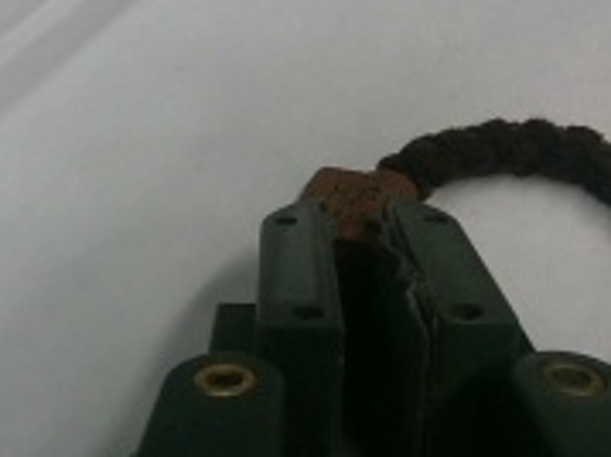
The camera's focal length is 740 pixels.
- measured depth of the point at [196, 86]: 13.4 cm
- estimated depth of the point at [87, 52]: 13.7 cm
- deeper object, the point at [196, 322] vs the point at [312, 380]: The point at [196, 322]
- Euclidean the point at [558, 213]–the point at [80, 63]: 8.9 cm
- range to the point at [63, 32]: 13.9 cm
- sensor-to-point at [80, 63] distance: 13.6 cm
